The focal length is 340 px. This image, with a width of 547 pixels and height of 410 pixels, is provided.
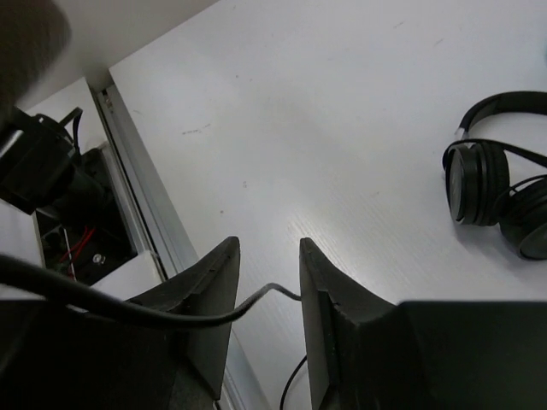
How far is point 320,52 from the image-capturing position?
456mm

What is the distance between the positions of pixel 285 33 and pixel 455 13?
0.752ft

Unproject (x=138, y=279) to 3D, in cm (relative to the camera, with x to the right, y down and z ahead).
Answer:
(-14.6, 7.9, 34.2)

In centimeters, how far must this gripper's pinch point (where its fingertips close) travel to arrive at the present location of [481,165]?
18.8

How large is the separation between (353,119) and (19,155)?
33.0 cm

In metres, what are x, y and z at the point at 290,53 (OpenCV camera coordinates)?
(0.013, -0.211, 0.471)

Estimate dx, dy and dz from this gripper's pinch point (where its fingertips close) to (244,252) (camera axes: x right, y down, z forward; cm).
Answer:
(-3.1, 3.1, 18.6)

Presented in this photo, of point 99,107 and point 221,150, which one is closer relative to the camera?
point 221,150

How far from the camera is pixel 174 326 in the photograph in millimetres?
66

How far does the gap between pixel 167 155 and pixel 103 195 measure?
0.091m

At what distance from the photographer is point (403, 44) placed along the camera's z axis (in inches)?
16.62

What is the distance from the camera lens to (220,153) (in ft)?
1.347

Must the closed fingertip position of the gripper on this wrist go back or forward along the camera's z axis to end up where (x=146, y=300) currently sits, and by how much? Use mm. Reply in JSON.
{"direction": "back", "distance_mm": 70}

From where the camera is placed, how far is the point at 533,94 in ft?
1.028

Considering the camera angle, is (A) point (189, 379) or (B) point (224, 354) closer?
(A) point (189, 379)

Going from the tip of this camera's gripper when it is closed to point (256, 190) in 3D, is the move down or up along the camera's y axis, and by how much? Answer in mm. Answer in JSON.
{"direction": "up", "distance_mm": 33}

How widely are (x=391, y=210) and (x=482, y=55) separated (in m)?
0.228

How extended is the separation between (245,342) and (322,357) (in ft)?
0.772

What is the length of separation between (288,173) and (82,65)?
43.5 cm

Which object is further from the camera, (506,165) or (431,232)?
(431,232)

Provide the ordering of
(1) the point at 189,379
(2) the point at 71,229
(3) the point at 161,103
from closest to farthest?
1. (1) the point at 189,379
2. (2) the point at 71,229
3. (3) the point at 161,103

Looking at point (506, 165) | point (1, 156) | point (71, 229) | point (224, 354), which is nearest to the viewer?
point (224, 354)

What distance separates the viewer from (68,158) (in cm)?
32.7

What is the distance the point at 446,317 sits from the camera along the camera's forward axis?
0.032 meters

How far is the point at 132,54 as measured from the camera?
582 mm

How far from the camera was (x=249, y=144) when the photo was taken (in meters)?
0.405

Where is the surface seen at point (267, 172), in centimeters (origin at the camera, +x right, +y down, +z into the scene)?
(-1.5, -3.3, 37.7)
